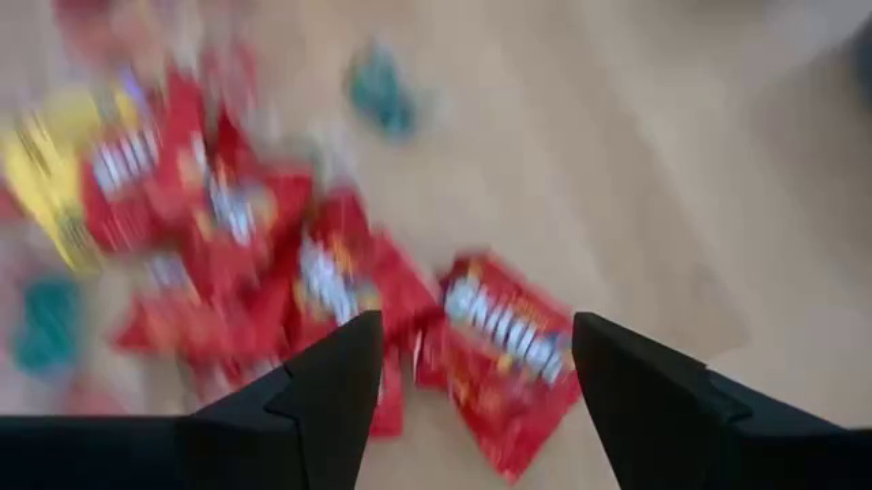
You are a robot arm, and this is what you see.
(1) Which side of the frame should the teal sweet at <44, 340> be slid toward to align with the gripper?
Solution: Right.
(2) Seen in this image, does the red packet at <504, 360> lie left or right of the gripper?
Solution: Right.
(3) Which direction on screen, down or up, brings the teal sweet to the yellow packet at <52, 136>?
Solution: Up.
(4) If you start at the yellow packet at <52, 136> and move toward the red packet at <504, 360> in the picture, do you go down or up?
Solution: Down.
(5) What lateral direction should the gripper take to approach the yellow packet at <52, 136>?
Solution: Left.
